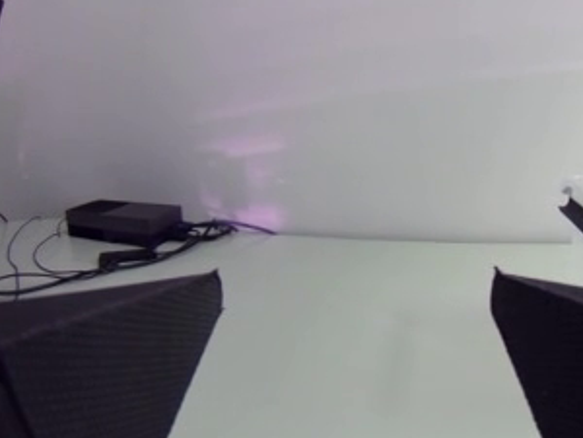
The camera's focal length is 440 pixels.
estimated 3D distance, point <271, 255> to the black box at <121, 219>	30.4 cm.
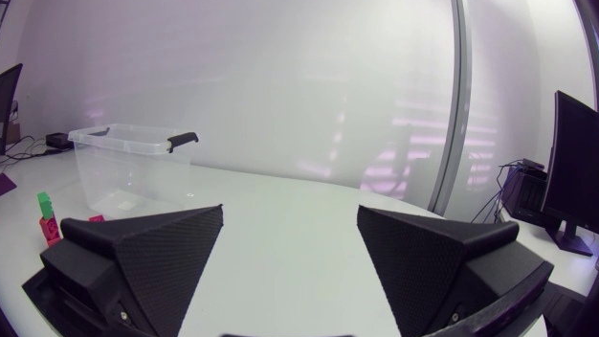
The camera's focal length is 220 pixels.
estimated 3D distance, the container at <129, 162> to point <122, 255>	33.9 cm.
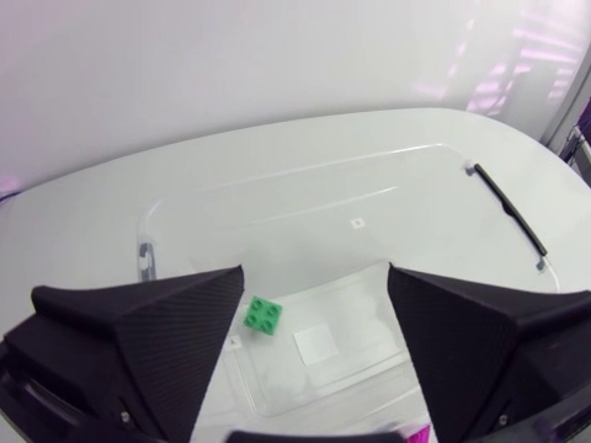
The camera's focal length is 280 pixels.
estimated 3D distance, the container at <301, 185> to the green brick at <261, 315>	15.3 cm.
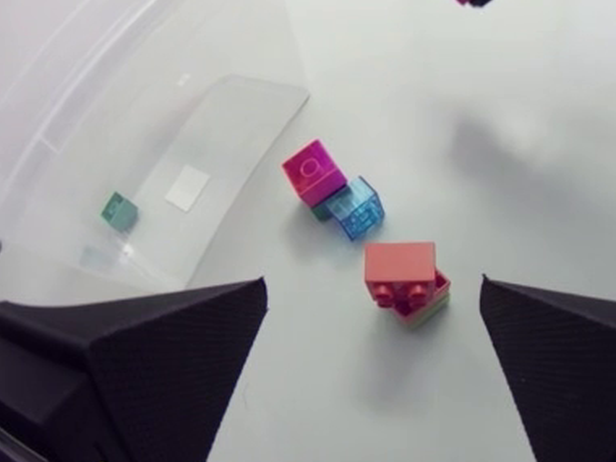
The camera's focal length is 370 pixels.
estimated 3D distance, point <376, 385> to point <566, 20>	39.4 cm.
